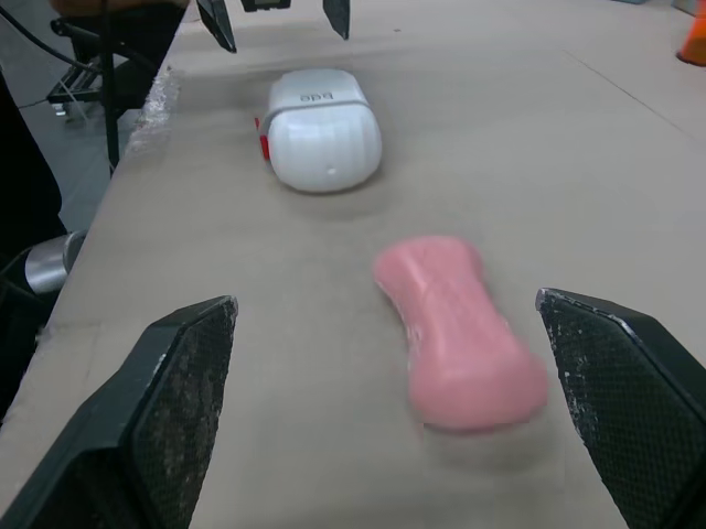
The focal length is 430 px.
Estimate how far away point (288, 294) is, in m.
0.195
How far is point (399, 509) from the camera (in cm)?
12.6
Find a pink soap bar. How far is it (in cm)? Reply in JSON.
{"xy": [477, 379], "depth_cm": 13.3}
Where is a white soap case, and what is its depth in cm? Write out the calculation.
Location: (320, 127)
Opposite edges: (269, 148), (370, 111)
Size in the image = sqrt((370 - 269)^2 + (148 - 111)^2) = 108 px
Physical size: about 6.0 cm
Distance from the camera = focal length * physical size / size in the image = 430 * 6.0 / 108 = 23.9 cm
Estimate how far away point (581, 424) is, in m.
0.084
